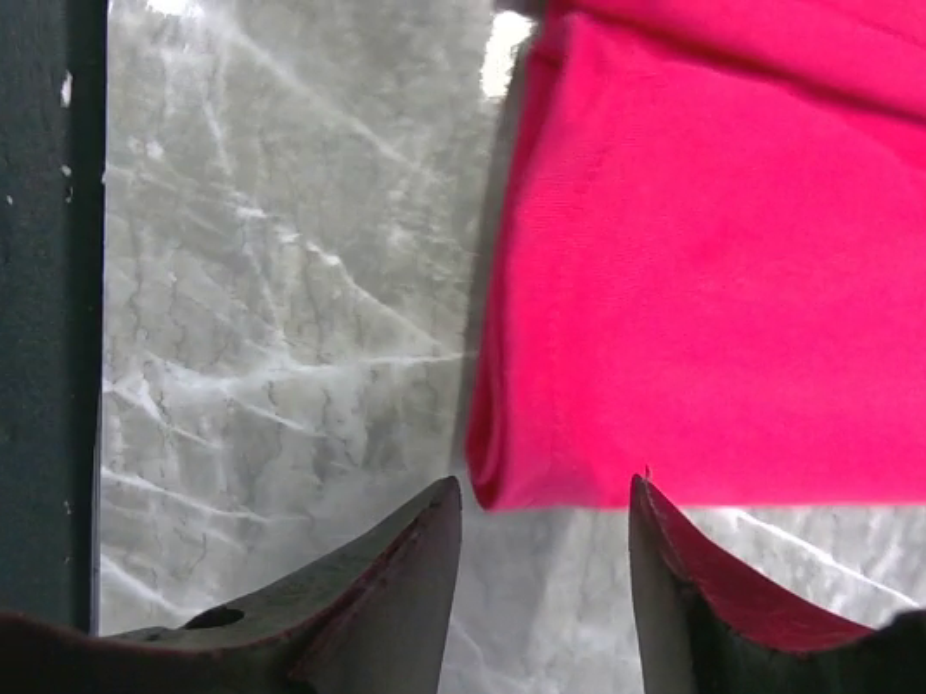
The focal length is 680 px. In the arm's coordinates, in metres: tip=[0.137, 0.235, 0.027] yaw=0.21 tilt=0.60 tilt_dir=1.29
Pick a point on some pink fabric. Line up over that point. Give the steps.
Pink fabric: at (800, 272)
Going straight down, the gripper lands at: (532, 481)
Error right in the picture ≈ 0.069 m
Error up in the picture ≈ 0.044 m
Picture right, in the arm's axes = (cos(yaw), sin(yaw)) = (cos(0.21), sin(0.21)) = (0.978, 0.208)
Picture up, in the arm's axes = (-sin(yaw), cos(yaw)) = (-0.208, 0.978)
Move = error right * picture right + error up * picture up = 0.069 * (0.978, 0.208) + 0.044 * (-0.208, 0.978) = (0.058, 0.057) m
New position = tip + move = (0.137, 0.235) + (0.058, 0.057) = (0.195, 0.292) m
Length of the move = sqrt(0.058^2 + 0.057^2) = 0.081 m
Lined up before the move (within 0.02 m)? 0.081 >= 0.02, so no
